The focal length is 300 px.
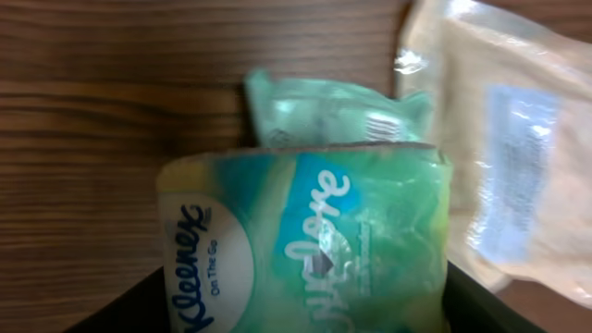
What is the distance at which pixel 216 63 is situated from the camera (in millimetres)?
127

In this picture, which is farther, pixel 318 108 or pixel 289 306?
pixel 318 108

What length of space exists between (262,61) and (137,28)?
0.166 feet

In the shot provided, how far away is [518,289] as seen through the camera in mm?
192

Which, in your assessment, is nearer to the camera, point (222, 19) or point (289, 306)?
point (289, 306)

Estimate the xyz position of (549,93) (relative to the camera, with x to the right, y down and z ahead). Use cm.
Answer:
(11.1, -3.3, 13.1)

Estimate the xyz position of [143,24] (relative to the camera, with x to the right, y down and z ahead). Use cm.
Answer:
(-6.1, -5.7, 11.8)

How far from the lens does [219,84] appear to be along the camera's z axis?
0.423 feet

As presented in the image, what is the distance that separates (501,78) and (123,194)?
173mm

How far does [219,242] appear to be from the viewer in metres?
0.06

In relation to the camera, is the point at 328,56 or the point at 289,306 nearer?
the point at 289,306

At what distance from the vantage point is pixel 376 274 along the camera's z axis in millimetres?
64

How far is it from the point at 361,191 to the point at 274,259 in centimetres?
2.3

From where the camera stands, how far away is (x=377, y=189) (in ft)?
0.21

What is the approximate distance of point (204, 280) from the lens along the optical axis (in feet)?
0.20

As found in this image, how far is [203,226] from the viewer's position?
0.203ft

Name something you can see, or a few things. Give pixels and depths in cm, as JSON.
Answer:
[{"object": "pack", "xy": [305, 250], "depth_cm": 6.2}]

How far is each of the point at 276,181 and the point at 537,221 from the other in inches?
5.42
